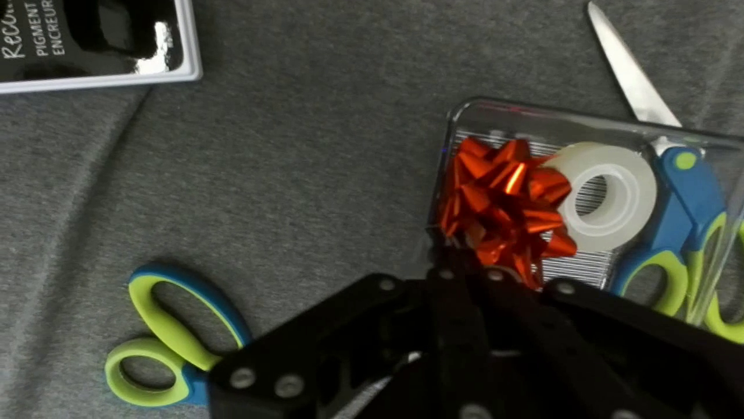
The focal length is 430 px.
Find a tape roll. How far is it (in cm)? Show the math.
Pixel: (603, 228)
Edge pixels: (589, 142), (623, 243)
Size in pixels = sqrt((623 - 589)**2 + (243 - 142)**2) = 107 px
True size ~ 5.5 cm
Depth = focal length * true size / size in pixels = 430 * 5.5 / 107 = 22.1 cm
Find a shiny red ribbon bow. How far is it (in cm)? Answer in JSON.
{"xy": [504, 194], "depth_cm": 16.8}
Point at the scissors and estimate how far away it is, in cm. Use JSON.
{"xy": [174, 348], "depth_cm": 22.8}
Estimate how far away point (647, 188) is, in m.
0.21
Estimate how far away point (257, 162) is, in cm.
21.6
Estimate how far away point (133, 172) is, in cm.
21.3
